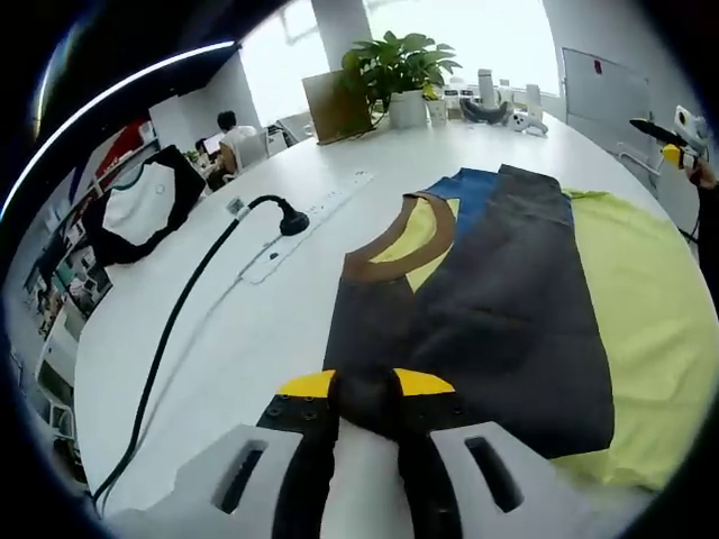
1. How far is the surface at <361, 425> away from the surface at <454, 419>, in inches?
Around 2.4 inches.
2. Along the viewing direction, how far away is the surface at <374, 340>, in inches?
The surface at <374, 340> sits about 5.4 inches away.
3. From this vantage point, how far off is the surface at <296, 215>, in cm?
Around 26.5 centimeters.
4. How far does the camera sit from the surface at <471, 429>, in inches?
The depth is 2.2 inches.
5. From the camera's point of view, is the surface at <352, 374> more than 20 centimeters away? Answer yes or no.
No.
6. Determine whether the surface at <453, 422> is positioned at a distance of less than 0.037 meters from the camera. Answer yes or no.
No.
